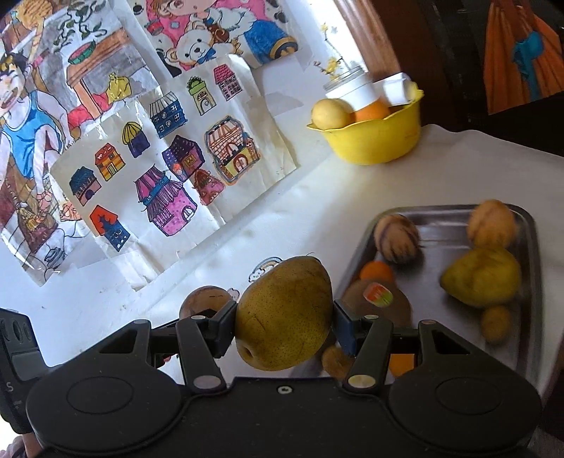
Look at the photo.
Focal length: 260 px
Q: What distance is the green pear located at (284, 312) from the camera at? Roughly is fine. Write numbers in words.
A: Four inches
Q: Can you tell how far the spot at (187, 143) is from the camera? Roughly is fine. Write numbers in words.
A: Fifteen inches
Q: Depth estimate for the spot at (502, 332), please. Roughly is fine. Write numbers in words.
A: Five inches
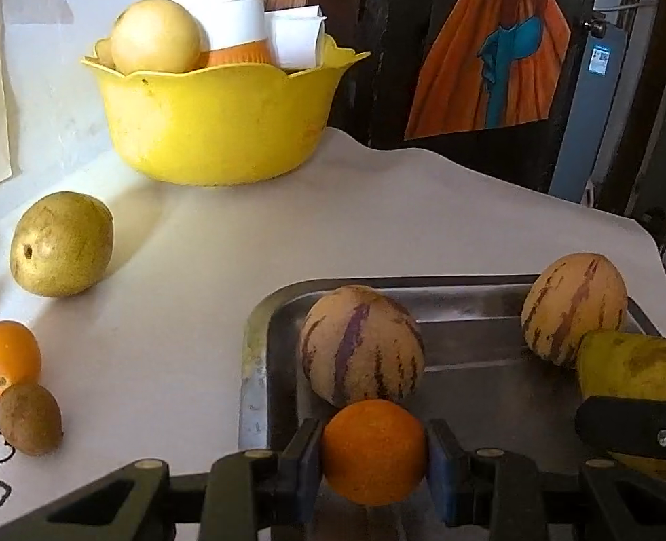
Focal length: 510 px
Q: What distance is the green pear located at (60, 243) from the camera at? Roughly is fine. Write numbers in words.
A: Eight inches
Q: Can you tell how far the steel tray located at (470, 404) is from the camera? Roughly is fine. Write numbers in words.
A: Eight inches
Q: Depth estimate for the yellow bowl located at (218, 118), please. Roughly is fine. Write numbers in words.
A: Twelve inches
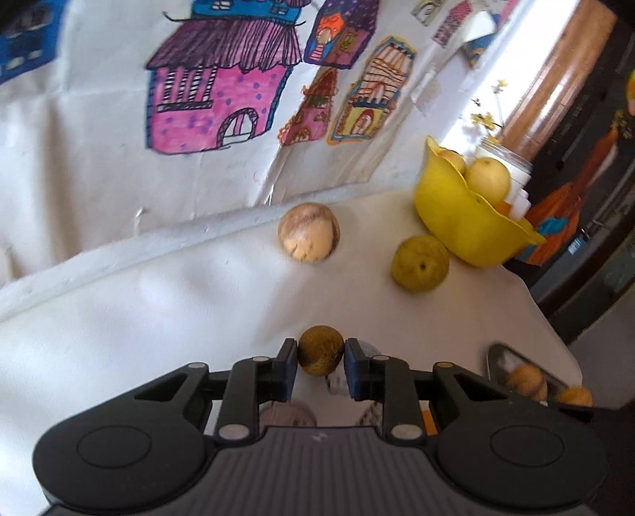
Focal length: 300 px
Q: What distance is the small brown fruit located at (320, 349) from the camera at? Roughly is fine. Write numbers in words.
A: Five inches
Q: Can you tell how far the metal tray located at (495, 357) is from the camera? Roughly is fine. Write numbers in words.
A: Ten inches
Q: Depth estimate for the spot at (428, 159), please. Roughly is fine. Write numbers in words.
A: Fourteen inches
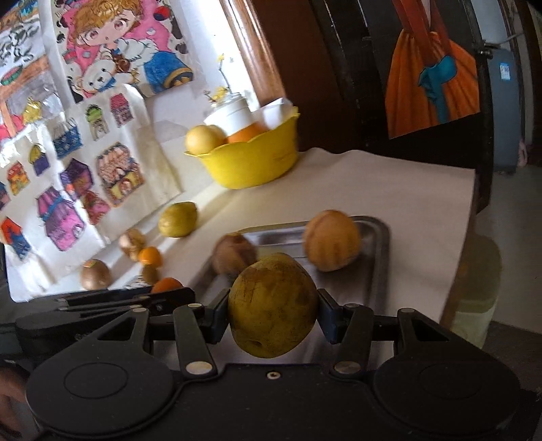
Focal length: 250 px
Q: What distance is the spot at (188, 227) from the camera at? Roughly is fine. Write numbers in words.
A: Fifteen inches
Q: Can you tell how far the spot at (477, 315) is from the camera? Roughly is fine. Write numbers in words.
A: Fifteen inches
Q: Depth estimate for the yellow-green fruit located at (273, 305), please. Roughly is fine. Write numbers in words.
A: Four inches
